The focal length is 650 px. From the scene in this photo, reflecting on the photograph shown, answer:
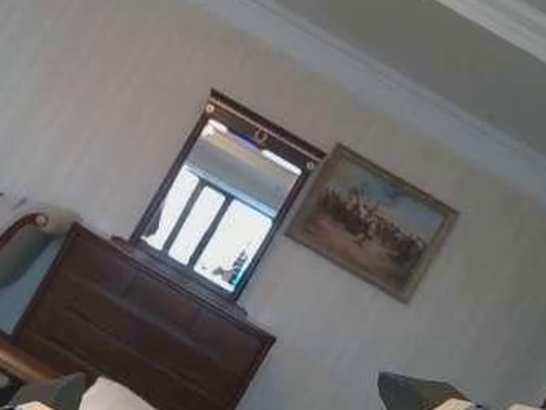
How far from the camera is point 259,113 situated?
376.2cm

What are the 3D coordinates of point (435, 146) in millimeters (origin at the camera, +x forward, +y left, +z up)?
(3857, -917, 327)

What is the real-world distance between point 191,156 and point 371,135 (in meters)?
1.040

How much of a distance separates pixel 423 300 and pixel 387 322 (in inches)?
9.42

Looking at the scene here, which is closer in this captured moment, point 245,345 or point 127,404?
point 127,404

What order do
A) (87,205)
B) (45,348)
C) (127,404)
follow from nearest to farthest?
(127,404) → (45,348) → (87,205)

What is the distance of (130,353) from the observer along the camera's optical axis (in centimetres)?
313.0

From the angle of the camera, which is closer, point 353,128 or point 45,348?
point 45,348

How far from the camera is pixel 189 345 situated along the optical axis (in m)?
3.166

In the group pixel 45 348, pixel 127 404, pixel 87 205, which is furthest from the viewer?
pixel 87 205

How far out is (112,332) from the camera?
10.256ft

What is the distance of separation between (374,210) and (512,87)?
0.964m

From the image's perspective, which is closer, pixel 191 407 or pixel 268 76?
pixel 191 407

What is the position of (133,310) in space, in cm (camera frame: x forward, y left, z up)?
(314.5, 69.3, -52.8)

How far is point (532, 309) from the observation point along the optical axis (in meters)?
3.847

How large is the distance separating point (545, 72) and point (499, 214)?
105.8cm

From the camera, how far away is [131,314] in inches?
123.75

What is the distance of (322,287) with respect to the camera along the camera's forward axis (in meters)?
3.728

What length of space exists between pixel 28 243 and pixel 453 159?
7.875 ft

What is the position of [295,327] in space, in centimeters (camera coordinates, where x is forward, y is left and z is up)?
(369.5, -12.5, -69.9)

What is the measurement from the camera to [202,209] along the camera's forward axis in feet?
12.025

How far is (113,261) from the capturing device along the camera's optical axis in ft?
10.334

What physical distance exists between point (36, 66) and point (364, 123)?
1.915 m
